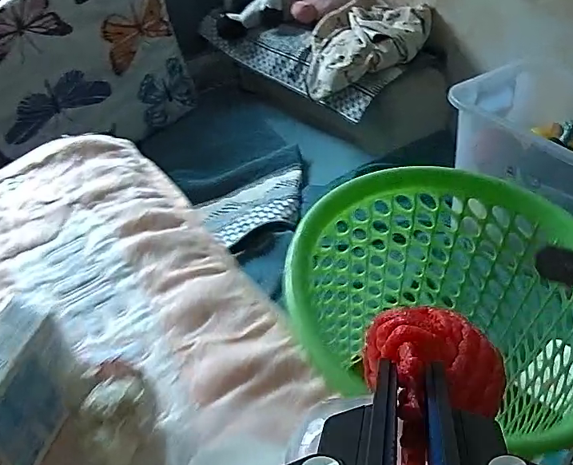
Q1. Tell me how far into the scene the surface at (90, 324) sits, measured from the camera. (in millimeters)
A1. The camera is 329 millimeters from the surface at (90, 324).

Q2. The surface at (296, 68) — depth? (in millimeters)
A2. Close to 1108 millimeters.

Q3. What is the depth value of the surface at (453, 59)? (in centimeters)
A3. Depth: 102.0 centimeters.

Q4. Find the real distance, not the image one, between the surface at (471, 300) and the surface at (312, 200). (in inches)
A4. ~18.6 inches

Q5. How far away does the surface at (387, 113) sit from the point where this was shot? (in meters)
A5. 0.981 meters or so.

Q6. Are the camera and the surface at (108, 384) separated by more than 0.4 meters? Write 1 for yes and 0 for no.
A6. 0

